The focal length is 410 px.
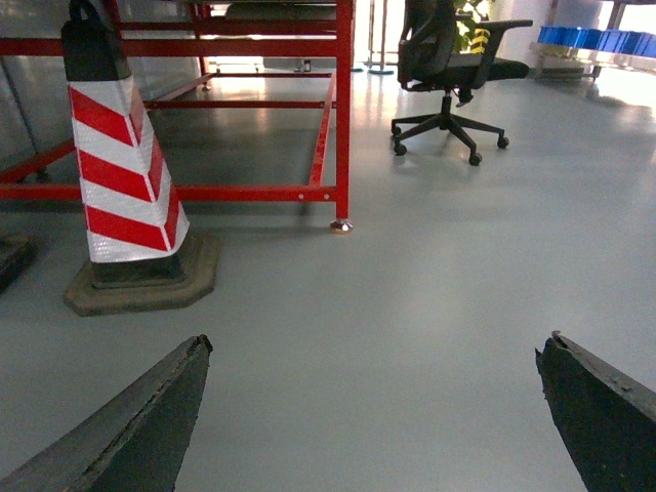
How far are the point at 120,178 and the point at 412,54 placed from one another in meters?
1.459

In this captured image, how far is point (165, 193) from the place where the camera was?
104.6 cm

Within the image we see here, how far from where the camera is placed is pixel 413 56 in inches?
73.53

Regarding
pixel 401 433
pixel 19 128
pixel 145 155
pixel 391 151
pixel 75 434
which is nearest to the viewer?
pixel 75 434

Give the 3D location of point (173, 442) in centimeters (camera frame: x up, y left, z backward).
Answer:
(-3.9, 3.3, -8.5)

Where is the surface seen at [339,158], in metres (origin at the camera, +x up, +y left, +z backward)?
(0.288, -0.018, -1.228)

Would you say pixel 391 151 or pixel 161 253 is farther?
pixel 391 151

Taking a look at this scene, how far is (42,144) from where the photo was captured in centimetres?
179.1

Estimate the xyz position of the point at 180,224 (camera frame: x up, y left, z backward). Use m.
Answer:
(0.080, 0.419, -1.121)

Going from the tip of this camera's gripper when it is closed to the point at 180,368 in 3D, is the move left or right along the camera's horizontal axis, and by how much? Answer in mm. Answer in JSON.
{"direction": "left", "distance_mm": 42}

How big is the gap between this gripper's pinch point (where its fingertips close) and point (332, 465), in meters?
0.676

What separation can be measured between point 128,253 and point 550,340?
1076mm

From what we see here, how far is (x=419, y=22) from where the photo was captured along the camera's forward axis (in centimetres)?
191.5

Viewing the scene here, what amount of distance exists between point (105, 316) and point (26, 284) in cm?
31.3

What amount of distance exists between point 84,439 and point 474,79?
202.9 centimetres

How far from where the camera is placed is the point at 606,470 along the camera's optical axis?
7.8 centimetres

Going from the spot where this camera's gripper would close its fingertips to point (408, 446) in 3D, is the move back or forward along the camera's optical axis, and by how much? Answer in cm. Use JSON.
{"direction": "forward", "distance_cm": 61.4}

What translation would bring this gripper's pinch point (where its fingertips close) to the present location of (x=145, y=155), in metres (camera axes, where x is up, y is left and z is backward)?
(0.256, 0.453, -0.857)

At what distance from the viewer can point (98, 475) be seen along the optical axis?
64mm

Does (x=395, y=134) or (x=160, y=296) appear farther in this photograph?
(x=395, y=134)

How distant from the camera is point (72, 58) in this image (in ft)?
2.754

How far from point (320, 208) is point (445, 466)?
101.6 cm

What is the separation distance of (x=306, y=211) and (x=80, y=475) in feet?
4.735

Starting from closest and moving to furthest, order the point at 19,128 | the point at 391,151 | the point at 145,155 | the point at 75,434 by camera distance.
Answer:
the point at 75,434
the point at 145,155
the point at 19,128
the point at 391,151

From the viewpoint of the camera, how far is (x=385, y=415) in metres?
0.766

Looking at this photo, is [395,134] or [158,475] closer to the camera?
[158,475]

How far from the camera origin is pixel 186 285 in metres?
1.054
